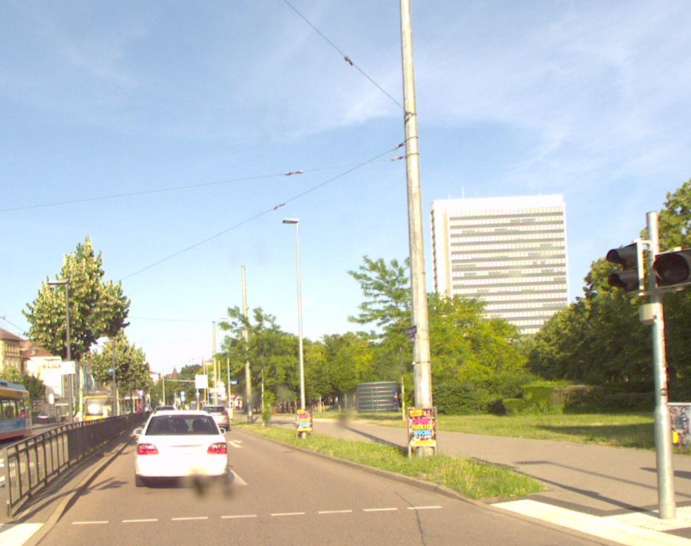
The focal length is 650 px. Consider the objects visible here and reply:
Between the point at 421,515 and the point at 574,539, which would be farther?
the point at 421,515

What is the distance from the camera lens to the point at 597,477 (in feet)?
36.3

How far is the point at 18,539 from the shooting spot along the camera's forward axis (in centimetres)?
656

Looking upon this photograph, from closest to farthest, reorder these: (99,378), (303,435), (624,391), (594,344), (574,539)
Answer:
(574,539) < (303,435) < (99,378) < (624,391) < (594,344)

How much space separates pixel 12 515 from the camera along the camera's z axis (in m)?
7.90

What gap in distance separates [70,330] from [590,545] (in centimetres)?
1300

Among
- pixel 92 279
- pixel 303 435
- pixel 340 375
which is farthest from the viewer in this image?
pixel 340 375

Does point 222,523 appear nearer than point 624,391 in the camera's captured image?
Yes

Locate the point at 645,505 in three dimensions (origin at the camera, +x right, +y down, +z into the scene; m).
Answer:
(3.64, 2.88, 8.53)

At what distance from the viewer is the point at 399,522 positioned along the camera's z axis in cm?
800

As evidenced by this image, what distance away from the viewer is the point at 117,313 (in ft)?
63.1

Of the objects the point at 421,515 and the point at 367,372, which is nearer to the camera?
the point at 421,515

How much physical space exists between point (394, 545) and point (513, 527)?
1.78 meters

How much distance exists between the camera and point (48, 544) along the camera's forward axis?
6.42 m

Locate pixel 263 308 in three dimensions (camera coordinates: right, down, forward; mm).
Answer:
(-4985, 1989, 37957)

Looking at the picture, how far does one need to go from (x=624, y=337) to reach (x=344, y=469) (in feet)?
144

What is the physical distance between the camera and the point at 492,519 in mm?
8223

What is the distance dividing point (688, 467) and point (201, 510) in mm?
8096

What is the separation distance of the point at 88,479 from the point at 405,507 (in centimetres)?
634

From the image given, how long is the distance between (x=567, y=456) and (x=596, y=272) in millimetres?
62986

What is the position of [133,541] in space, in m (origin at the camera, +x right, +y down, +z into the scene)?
(-2.40, 2.98, 6.68)

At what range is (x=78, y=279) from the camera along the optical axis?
732 inches

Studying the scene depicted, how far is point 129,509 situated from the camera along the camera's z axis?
8.93m
